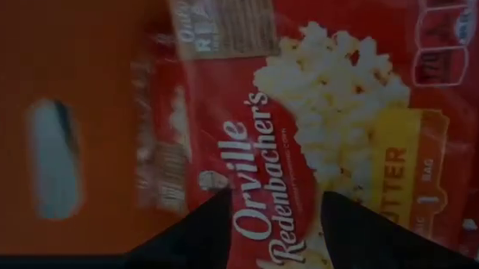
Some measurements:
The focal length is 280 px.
In tool coordinates, the vertical delta from the gripper's pointing axis to the top bag seen at (324, 127) is three centimetres up.
Aligning the TCP with the top bag seen at (324, 127) requires a shift to the right.
